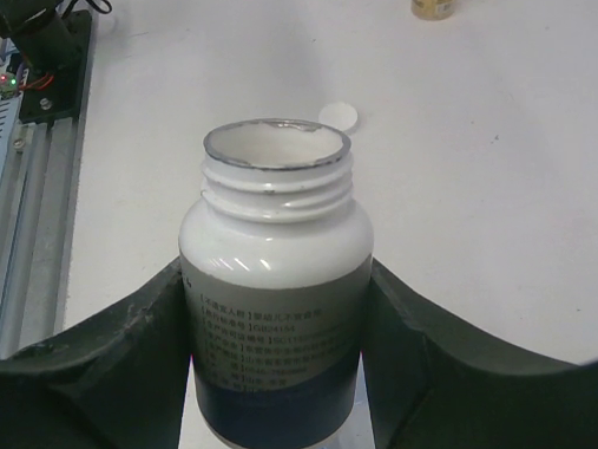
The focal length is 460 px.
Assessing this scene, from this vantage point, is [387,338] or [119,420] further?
[387,338]

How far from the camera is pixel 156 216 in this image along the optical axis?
0.42m

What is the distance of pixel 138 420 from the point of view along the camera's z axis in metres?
0.09

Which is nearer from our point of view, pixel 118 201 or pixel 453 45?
pixel 118 201

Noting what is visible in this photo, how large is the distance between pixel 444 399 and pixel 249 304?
47mm

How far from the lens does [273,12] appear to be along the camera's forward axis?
569mm

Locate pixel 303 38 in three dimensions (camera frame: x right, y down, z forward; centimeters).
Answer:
(0.5, -22.0, 53.6)

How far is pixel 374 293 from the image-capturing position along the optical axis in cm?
12.0

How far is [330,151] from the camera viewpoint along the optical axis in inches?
4.28

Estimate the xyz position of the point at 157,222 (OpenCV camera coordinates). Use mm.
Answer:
(-132, -2, 422)

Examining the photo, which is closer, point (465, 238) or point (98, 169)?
point (465, 238)

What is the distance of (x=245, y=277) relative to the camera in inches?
3.96

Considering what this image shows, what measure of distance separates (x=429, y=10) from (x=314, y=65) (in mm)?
147

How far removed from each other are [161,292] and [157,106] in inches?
17.27

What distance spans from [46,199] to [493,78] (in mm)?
475

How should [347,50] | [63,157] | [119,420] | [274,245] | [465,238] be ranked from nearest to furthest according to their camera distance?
1. [119,420]
2. [274,245]
3. [465,238]
4. [63,157]
5. [347,50]

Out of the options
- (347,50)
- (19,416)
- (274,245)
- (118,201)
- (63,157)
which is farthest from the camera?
(347,50)

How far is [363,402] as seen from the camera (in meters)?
0.33

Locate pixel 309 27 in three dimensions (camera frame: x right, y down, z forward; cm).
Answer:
(1.3, -23.7, 54.6)

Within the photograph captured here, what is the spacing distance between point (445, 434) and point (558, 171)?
402mm

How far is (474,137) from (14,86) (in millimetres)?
536

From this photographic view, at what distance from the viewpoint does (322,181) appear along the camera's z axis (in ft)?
0.33

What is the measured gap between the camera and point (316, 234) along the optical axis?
0.10 metres
